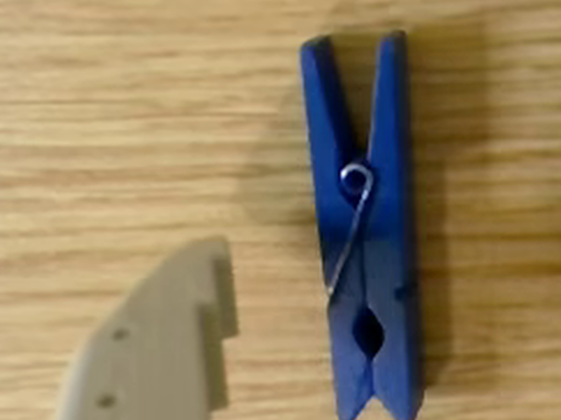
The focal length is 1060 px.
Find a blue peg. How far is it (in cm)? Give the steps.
Pixel: (367, 228)
Edges: (317, 234), (417, 228)
Size in pixels = √((417 − 317)² + (234 − 228)²) = 100 px
Physical size ≈ 1.3 cm
Depth = focal length × physical size / size in pixels = 1060 × 1.3 / 100 = 13.8 cm
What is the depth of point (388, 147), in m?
0.134
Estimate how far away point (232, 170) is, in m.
0.147
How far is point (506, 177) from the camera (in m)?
0.138
